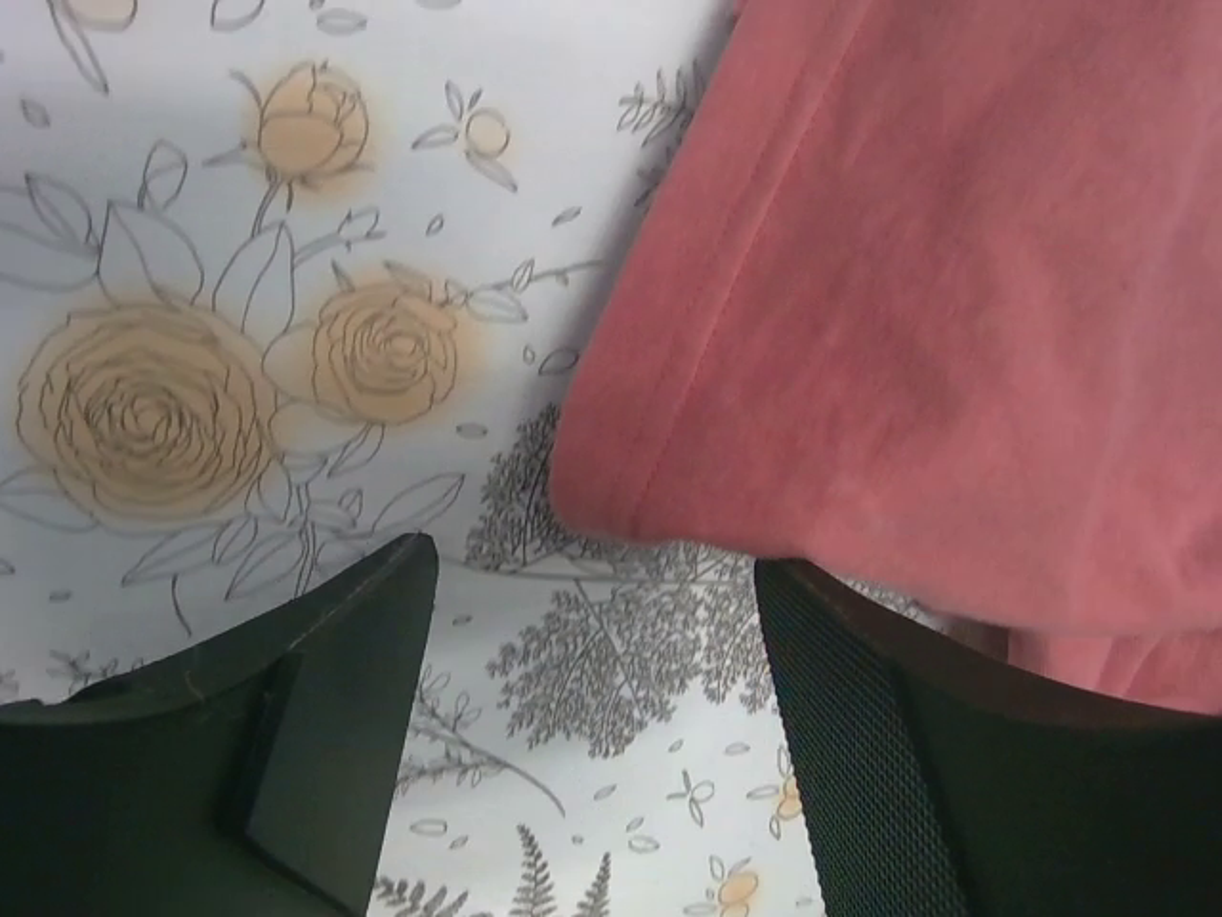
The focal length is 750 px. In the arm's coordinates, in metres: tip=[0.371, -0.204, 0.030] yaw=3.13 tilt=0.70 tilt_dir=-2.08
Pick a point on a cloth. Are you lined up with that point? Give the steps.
Cloth: at (905, 352)
Spot straight below the gripper: (564, 531)
Error right in the image ≈ 0.048 m
Error up in the image ≈ 0.043 m
Image right, in the arm's axes = (cos(yaw), sin(yaw)) = (cos(3.13), sin(3.13)) = (-1.000, 0.012)
Image up, in the arm's axes = (-sin(yaw), cos(yaw)) = (-0.012, -1.000)
Move = error right × image right + error up × image up = 0.048 × (-1.000, 0.012) + 0.043 × (-0.012, -1.000) = (-0.049, -0.042) m
Target = tip + move = (0.371, -0.204) + (-0.049, -0.042) = (0.322, -0.246) m
Distance to move = √((-0.049)² + (-0.042)²) = 0.065 m
Lined up (within 0.02 m)? 0.065 ≥ 0.02, so no
